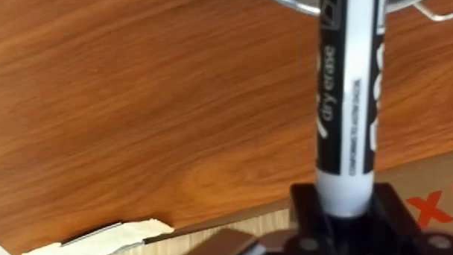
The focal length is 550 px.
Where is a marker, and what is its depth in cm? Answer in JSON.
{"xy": [345, 77], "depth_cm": 13.3}
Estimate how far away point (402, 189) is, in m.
0.32
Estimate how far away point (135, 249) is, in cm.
36.9
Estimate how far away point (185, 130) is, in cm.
30.1
